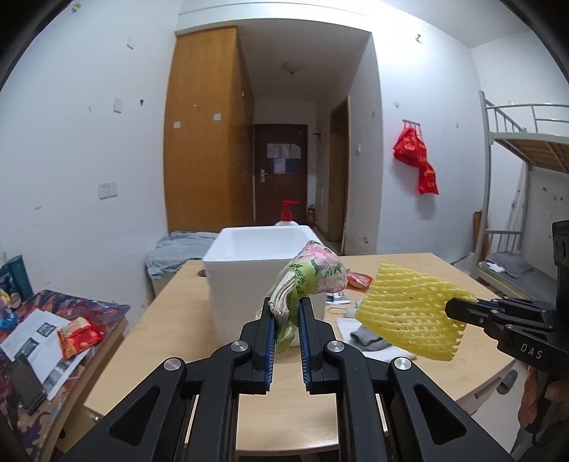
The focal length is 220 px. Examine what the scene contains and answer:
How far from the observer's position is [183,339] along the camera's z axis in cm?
34.1

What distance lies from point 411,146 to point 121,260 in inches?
88.94

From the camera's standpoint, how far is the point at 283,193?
4.224m

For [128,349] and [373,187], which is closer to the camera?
[128,349]

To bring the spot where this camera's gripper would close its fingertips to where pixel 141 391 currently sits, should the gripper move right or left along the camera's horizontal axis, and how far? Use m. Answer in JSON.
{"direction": "left", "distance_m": 0.048}

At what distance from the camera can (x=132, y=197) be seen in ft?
3.816

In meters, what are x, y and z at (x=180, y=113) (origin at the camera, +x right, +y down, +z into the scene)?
(-0.892, -1.133, 1.446)

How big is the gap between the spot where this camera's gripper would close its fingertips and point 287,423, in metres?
0.191

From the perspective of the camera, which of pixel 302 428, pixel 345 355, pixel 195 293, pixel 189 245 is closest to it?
pixel 345 355

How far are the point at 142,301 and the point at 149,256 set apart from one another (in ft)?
1.080

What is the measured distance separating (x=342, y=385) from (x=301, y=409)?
0.735 feet

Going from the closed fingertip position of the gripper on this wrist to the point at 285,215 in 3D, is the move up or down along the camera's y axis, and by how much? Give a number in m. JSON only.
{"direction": "up", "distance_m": 0.119}

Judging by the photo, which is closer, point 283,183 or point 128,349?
point 128,349

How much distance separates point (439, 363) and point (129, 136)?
1.748 m

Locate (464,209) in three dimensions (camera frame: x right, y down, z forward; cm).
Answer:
(194.5, -41.0, 177.3)

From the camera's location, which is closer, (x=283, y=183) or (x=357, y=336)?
(x=357, y=336)

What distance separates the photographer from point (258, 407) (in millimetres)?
225

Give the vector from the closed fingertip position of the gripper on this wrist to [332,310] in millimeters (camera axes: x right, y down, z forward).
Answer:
(97, 97, 306)

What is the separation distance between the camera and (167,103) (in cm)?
139.6

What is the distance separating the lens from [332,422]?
198 mm

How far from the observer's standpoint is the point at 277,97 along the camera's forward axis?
135.73 inches

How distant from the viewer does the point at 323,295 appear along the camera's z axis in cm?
30.8

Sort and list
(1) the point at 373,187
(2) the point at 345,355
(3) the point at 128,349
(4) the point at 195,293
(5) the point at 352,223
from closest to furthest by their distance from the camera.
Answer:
(2) the point at 345,355, (3) the point at 128,349, (4) the point at 195,293, (1) the point at 373,187, (5) the point at 352,223

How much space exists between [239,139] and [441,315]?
246.8cm

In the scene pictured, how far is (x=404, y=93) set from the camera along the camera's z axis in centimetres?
139.4

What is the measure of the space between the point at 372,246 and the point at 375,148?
3.004 feet

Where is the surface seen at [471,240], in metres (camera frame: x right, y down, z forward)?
(2.194, -0.088, 1.896)
